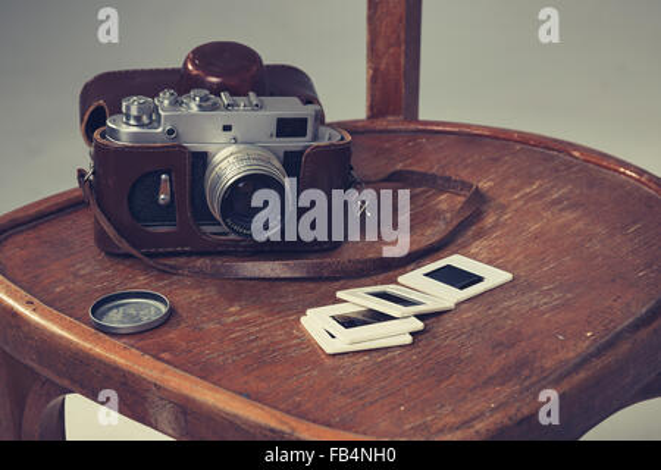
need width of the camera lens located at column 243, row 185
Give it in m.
My estimate is 0.049 m.
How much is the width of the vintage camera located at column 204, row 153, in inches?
Approximately 6.2 in.
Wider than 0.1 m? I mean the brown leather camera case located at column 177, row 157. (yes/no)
Yes
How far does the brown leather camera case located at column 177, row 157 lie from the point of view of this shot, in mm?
821 mm or so.
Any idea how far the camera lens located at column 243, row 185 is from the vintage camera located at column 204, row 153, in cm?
Close to 3.5 cm.
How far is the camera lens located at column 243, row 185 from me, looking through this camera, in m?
0.810 m, roughly.
